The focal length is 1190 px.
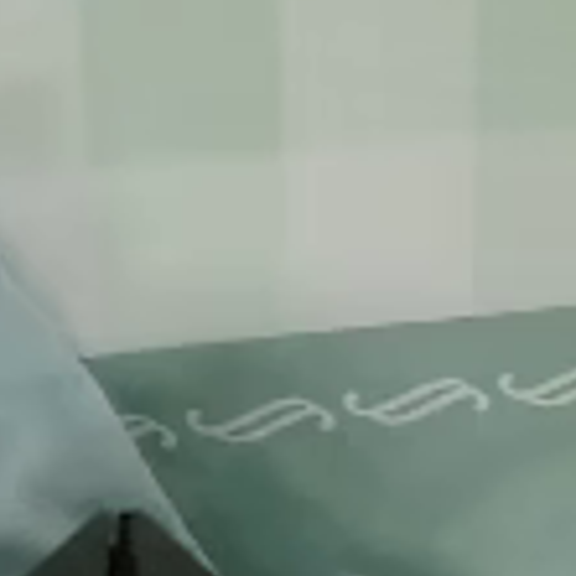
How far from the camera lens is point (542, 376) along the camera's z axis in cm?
28.9

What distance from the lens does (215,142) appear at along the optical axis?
0.827 ft

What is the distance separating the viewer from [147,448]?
26.7 centimetres

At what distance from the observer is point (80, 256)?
251mm

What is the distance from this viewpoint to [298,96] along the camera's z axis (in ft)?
0.834

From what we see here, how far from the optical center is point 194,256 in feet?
0.847

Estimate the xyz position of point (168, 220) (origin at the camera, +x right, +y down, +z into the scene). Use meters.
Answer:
(-0.025, -0.014, 0.254)

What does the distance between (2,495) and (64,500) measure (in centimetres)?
1.4

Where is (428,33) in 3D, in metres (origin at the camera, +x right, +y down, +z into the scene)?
(0.029, -0.053, 0.258)

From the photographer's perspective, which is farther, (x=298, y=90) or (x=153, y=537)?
(x=298, y=90)

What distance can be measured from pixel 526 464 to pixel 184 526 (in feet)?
0.278

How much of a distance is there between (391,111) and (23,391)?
0.098 meters

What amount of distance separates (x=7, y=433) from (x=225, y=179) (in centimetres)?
7.1

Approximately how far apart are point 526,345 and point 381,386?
0.035 meters

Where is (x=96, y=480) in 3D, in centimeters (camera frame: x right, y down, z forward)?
(-3.9, 3.9, 24.0)

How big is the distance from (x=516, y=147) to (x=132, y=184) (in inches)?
3.32

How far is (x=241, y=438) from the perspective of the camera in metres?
0.274

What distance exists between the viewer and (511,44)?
26.3cm

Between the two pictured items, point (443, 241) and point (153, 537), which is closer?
point (153, 537)

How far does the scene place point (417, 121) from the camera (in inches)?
10.34

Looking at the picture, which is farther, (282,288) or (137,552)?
(282,288)
